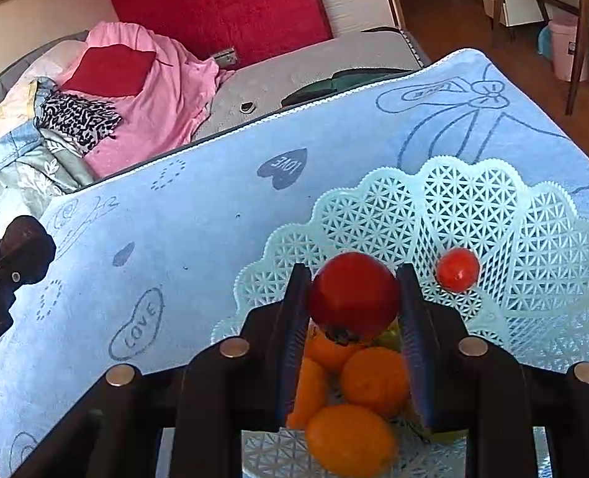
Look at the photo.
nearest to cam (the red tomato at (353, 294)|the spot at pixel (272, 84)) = red tomato at (353, 294)
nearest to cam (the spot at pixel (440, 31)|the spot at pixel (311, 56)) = spot at pixel (311, 56)
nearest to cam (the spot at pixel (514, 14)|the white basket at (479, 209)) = white basket at (479, 209)
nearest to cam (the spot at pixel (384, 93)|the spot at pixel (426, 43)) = spot at pixel (384, 93)
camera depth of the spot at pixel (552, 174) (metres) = 0.26
